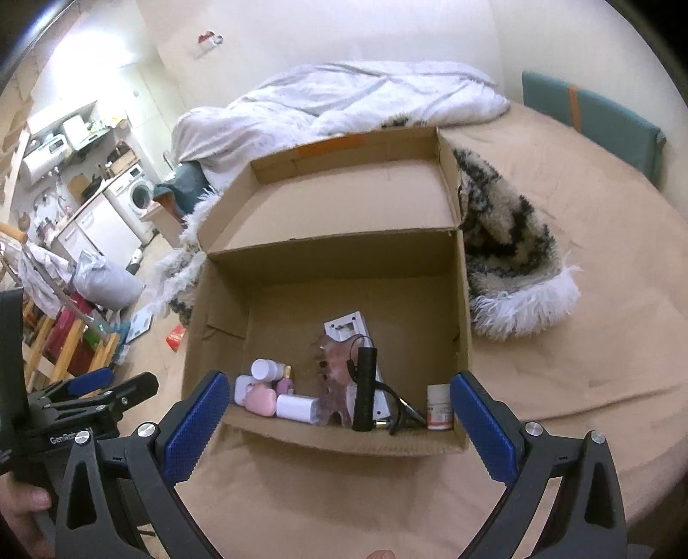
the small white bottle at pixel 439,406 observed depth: 235 millimeters
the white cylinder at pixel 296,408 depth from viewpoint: 260 millimeters
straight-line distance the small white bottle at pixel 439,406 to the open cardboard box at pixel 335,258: 188 millimeters
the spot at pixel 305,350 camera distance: 321 millimeters
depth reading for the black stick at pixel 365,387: 248 millimeters
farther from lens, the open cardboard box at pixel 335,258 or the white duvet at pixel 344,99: the white duvet
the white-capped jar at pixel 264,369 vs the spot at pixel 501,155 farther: the spot at pixel 501,155
